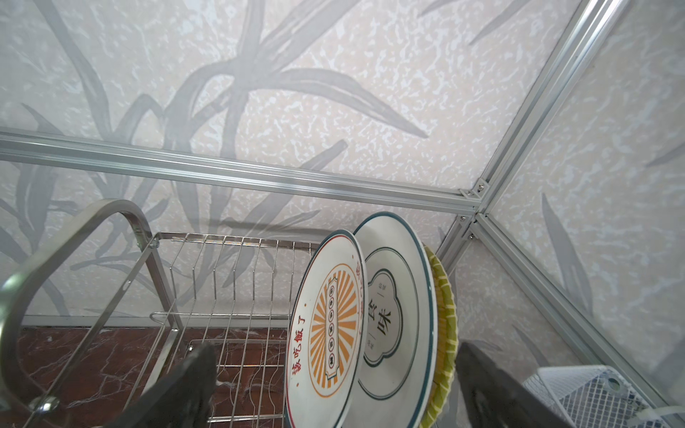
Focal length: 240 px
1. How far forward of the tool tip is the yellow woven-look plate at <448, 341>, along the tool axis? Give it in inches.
2.3in.
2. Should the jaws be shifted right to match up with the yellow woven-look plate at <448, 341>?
yes
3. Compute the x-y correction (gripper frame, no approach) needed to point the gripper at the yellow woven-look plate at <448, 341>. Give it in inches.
Right 3.3in, down 2.7in.
